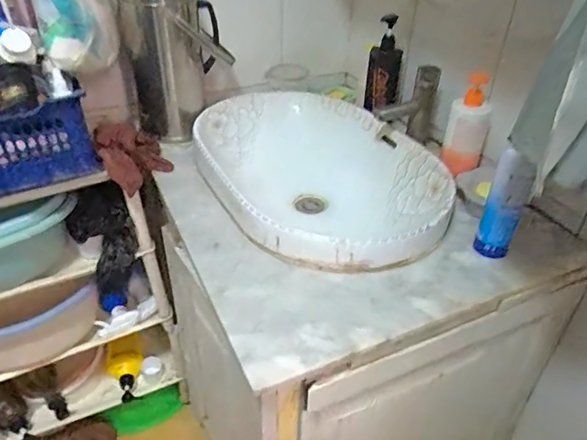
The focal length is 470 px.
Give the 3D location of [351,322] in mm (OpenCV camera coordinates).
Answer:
(76, 135, 625)

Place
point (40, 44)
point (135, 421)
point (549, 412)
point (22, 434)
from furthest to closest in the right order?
point (135, 421) > point (22, 434) > point (549, 412) > point (40, 44)

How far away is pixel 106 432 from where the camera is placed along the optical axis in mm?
1209

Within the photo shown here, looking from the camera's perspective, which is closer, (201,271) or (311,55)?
(201,271)

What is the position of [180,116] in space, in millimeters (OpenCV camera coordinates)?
(-246, -225, 1031)

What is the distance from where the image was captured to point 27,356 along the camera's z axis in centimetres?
100.4

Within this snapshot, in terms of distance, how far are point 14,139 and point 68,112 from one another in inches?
3.70

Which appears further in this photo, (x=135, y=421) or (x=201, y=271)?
(x=135, y=421)

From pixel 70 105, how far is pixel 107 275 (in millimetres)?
354

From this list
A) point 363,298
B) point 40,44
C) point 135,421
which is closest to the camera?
point 363,298

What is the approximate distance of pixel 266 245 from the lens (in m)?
0.735

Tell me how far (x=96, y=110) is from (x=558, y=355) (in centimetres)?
107.4

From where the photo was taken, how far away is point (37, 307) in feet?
3.317

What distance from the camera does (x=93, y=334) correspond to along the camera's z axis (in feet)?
3.499

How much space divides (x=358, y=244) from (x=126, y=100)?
0.653 m

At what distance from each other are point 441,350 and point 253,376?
0.299 m

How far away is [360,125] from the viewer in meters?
1.025

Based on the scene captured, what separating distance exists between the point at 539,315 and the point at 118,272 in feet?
2.581

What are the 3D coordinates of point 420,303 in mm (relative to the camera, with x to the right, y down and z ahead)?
(175, 115, 654)

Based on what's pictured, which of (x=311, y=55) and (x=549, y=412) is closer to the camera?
(x=549, y=412)

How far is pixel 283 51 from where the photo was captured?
4.387 ft

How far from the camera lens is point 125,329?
3.554 feet

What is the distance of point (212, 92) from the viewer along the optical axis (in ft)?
3.542
